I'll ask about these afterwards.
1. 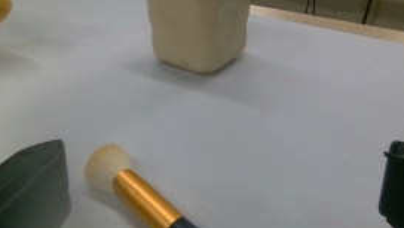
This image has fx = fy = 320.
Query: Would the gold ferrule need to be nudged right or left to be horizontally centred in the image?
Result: Right
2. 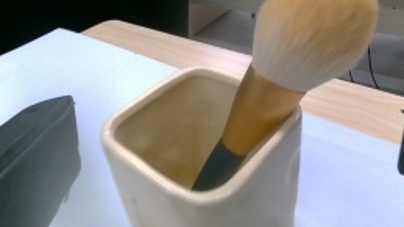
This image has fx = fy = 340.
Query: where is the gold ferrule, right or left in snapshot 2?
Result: Right
